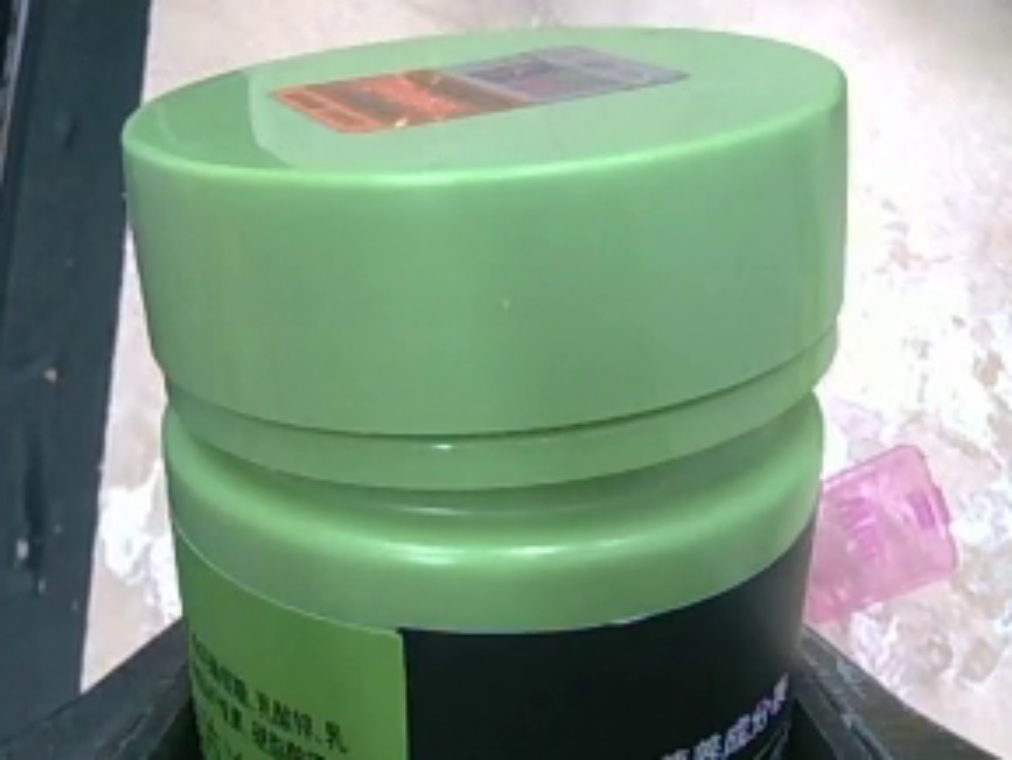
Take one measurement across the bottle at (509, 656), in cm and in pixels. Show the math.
Physical span ≈ 4.4 cm
Opposite edges: (190, 656), (793, 656)
Apparent span = 793 − 190 = 603 px
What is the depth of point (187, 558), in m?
0.097
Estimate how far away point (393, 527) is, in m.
0.084
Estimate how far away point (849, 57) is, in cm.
35.7
